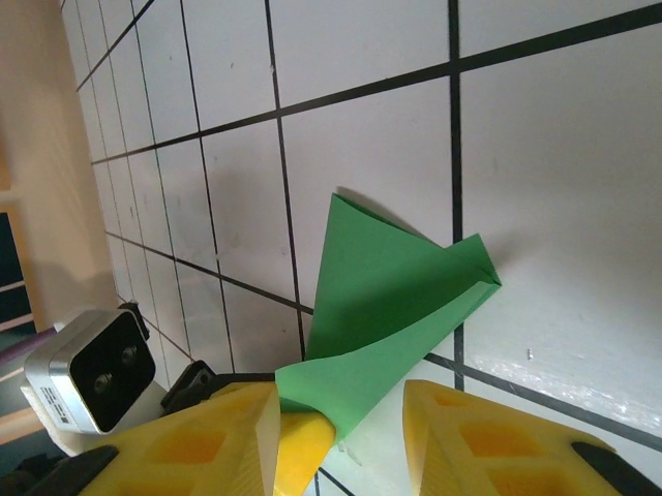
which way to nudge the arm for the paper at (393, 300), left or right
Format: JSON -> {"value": "right"}
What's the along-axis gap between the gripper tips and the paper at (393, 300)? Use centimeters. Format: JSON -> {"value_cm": 6.9}
